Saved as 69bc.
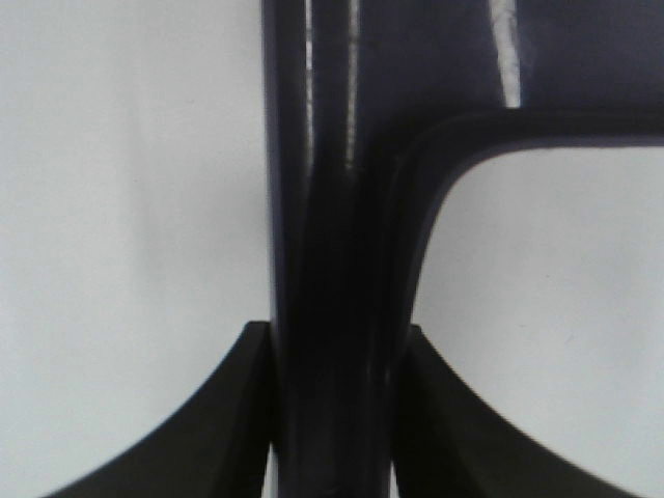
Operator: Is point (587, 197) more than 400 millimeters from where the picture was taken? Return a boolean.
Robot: false
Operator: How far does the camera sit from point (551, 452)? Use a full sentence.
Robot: From where the picture was taken, point (551, 452) is about 71 millimeters away.
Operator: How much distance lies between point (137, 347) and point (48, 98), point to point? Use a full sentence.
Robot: distance from point (137, 347) to point (48, 98) is roughly 90 millimeters
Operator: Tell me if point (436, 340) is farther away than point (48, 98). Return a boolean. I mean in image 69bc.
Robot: true
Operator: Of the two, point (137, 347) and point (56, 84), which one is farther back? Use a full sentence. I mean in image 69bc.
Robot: Of the two, point (137, 347) and point (56, 84), the farther is point (137, 347).
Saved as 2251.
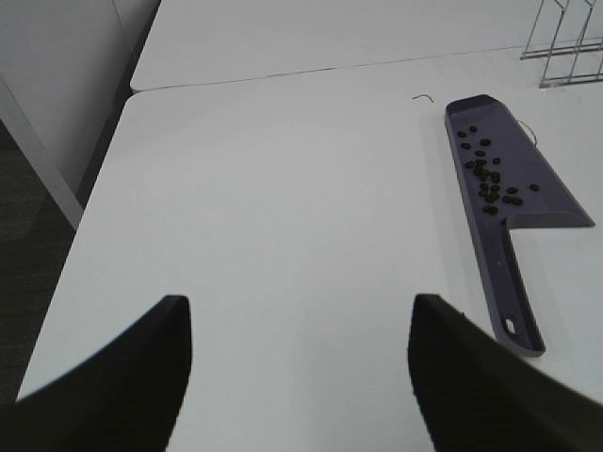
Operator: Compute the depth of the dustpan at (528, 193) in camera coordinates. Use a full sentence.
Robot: The dustpan at (528, 193) has a depth from the camera of 464 millimeters.
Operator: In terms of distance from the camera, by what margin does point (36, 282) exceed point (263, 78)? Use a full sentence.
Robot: With point (263, 78) set to zero depth, point (36, 282) sits at 771 millimeters.
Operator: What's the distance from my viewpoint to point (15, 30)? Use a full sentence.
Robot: The range from the camera to point (15, 30) is 516 millimeters.
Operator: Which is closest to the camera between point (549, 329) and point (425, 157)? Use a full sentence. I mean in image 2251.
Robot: Comparing how far point (549, 329) and point (425, 157) are from the camera, the nearer is point (549, 329).
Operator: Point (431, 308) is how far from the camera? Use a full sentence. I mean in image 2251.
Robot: The camera sees point (431, 308) at a depth of 107 millimeters.
